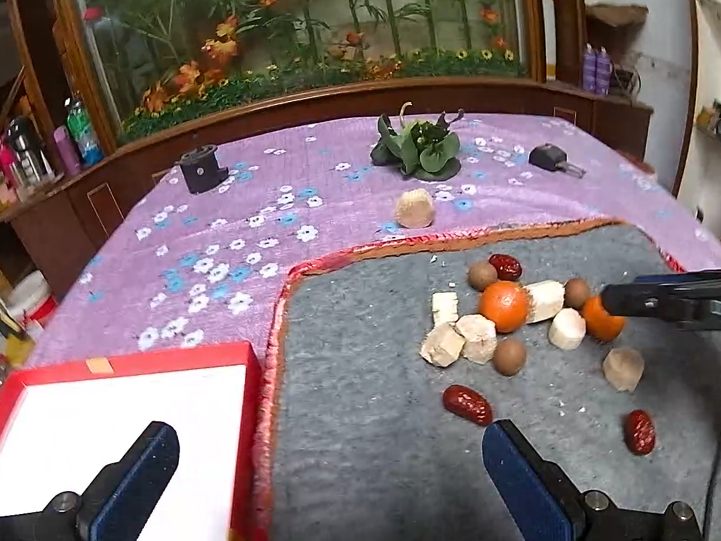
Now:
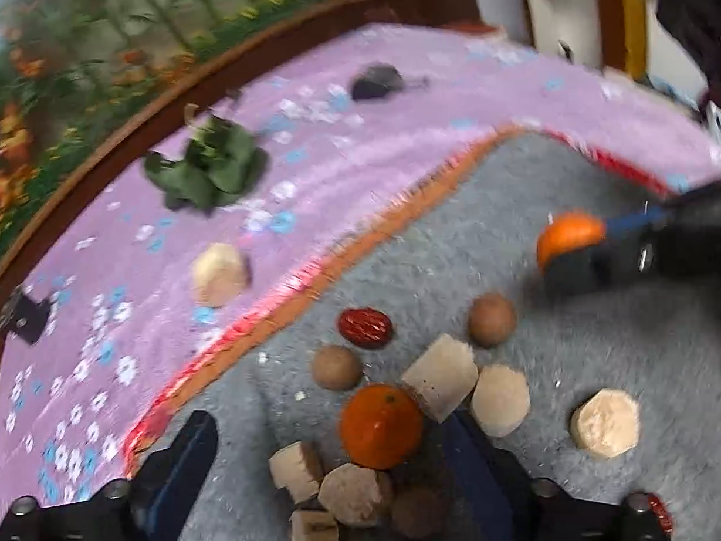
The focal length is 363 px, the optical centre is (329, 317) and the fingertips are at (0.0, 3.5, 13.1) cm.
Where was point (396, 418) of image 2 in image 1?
[516, 303]
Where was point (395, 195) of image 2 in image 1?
[540, 221]
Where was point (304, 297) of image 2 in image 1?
[470, 242]
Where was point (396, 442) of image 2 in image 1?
[510, 316]
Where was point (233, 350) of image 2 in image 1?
[414, 246]
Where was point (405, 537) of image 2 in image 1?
[494, 374]
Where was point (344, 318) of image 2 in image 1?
[494, 256]
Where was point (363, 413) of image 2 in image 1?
[498, 292]
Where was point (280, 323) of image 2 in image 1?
[450, 247]
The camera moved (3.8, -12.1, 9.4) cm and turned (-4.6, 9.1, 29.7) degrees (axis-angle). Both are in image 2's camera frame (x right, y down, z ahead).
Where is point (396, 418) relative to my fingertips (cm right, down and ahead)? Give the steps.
Same point in image 1: (516, 303)
Lens distortion: too large to triangulate
Depth by eye: about 13.3 cm
Right of the camera: about 2.6 cm
Down from the camera: about 3.8 cm
From the fingertips = (right, down, depth) - fingertips = (2.6, 3.8, 13.3) - (0.0, 3.5, 13.1) = (2.6, 0.3, 0.2) cm
Is that point where the fingertips would close? maybe
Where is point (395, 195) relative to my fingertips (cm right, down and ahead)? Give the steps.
Same point in image 1: (540, 221)
Lens distortion: too large to triangulate
Depth by eye: about 23.2 cm
Right of the camera: about 4.5 cm
Down from the camera: about -8.2 cm
From the fingertips = (right, down, depth) - fingertips = (4.5, -8.2, 23.2) - (0.0, 3.5, 13.1) = (4.5, -11.7, 10.1) cm
Is that point where the fingertips would close? no
